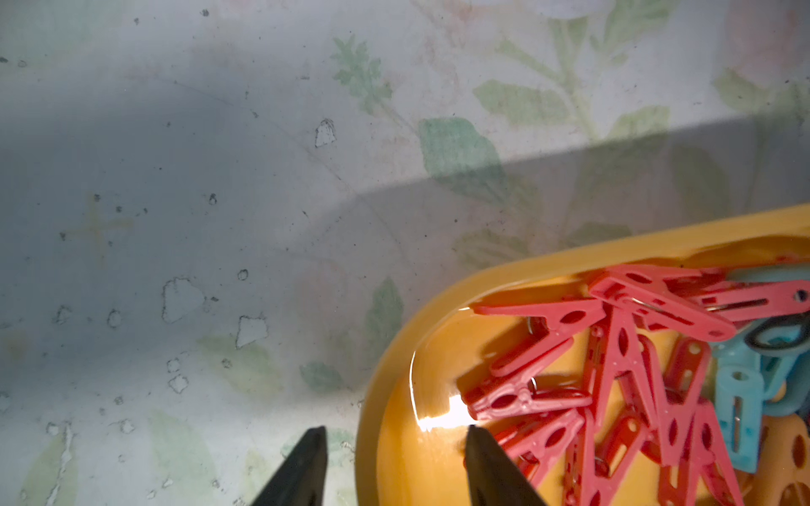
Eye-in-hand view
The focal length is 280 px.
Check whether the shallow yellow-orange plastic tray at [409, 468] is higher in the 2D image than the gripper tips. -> No
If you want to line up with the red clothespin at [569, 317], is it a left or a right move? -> Right
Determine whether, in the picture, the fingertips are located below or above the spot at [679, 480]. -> Above
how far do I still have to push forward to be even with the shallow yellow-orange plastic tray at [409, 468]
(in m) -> 0.013 m
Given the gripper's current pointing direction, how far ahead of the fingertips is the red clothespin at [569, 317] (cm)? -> 3.8 cm
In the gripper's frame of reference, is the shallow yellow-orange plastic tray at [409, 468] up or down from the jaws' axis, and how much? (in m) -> Down by 0.043 m
